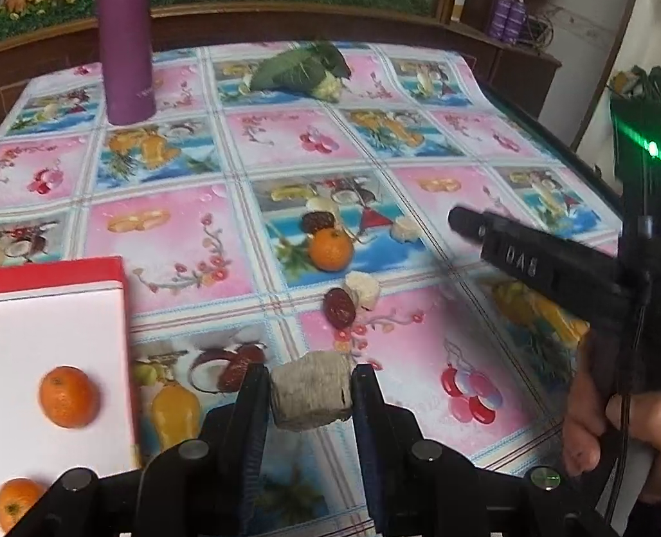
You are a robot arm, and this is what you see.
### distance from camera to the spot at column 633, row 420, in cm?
~13.7 cm

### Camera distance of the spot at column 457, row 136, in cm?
~49.5 cm

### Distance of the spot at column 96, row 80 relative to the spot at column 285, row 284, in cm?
~46.8 cm

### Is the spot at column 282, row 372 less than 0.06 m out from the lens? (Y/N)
N

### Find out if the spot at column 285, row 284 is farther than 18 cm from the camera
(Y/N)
Y

